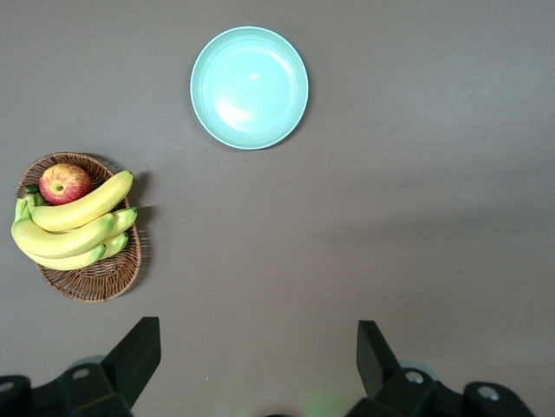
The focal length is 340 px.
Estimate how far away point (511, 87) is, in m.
0.58
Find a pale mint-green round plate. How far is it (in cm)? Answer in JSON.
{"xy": [249, 78], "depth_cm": 57.7}
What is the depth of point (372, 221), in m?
0.62
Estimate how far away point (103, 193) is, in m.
0.55
